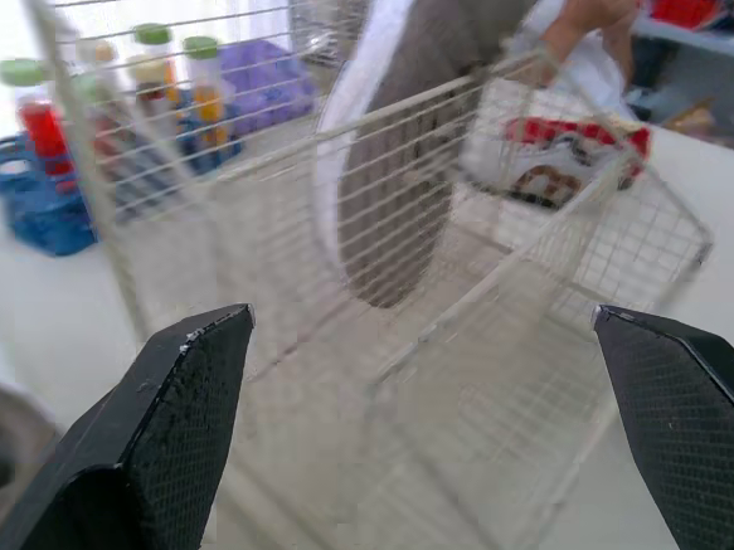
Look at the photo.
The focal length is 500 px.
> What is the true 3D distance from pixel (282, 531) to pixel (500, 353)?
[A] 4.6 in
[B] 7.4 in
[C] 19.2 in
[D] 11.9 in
[B]
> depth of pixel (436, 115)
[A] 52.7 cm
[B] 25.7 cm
[B]
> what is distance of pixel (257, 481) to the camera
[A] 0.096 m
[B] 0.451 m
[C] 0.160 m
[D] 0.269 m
[D]
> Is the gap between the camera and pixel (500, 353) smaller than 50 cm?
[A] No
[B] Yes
[B]
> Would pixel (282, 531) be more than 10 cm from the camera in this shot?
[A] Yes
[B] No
[A]
